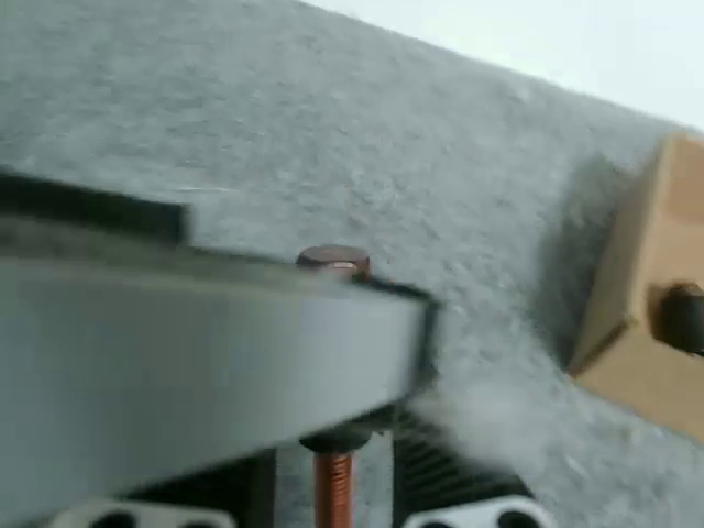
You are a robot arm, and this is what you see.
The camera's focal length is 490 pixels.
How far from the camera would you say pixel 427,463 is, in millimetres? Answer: about 87 mm
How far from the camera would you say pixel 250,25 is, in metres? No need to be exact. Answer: about 0.39 m
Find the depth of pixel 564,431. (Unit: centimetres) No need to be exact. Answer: about 21 cm
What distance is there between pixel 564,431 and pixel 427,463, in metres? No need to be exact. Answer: about 0.14 m
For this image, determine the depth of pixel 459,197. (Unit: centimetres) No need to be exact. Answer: about 29 cm
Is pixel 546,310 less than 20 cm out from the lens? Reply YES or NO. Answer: NO
